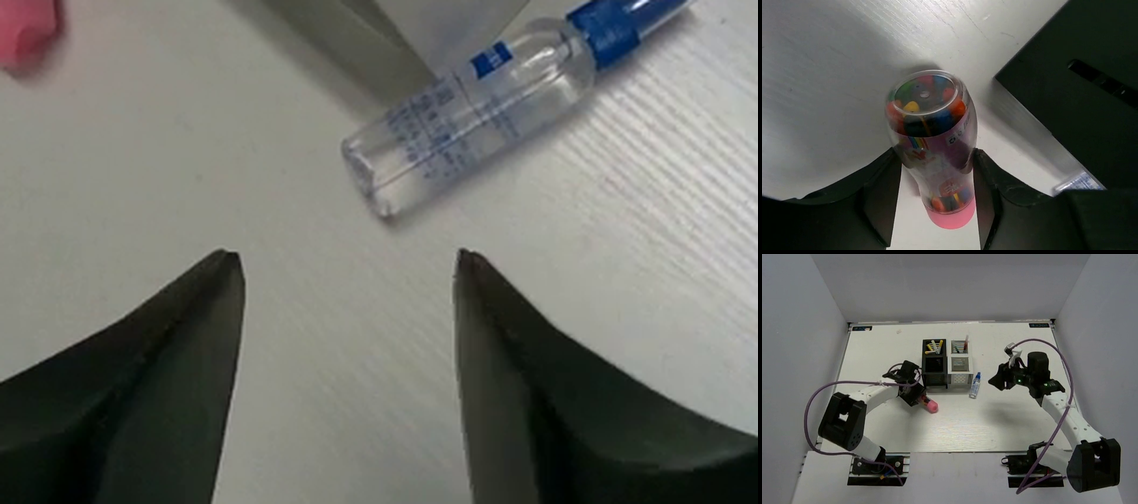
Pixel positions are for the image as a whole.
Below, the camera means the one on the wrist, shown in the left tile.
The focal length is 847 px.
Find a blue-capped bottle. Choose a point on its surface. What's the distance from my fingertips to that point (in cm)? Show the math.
Where the fingertips would meet: at (348, 273), depth ≈ 14.9 cm
Blue-capped bottle: at (513, 91), depth ≈ 28.4 cm
Forward = object depth - fingertip depth = 28.4 - 14.9 = 13.5 cm
Right of the fingertips ≈ 5.0 cm
Down from the fingertips ≈ -4.6 cm
Distance = √(forward² + right² + down²) = √(13.5² + 5.0² + (-4.6)²) = 15.1 cm
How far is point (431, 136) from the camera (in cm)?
28.6
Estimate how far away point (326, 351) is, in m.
0.312
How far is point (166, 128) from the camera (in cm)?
35.0
